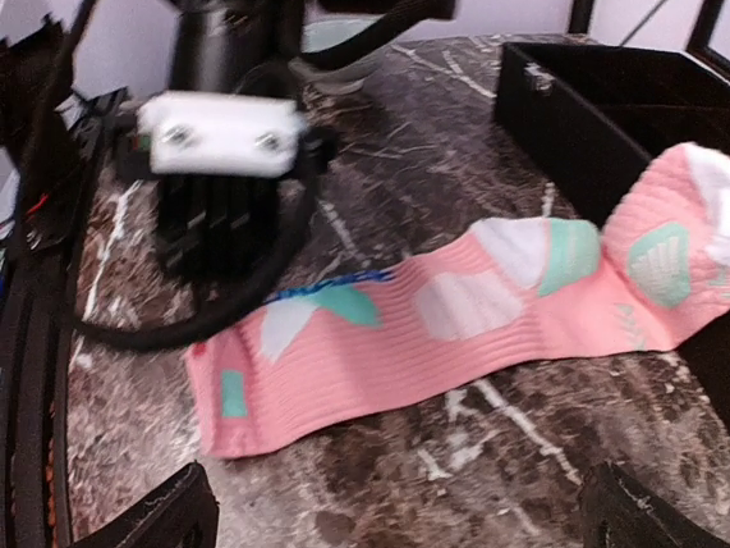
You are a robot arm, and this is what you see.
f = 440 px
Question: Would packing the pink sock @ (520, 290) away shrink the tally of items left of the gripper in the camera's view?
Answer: No.

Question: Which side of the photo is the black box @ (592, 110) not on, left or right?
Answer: Left.

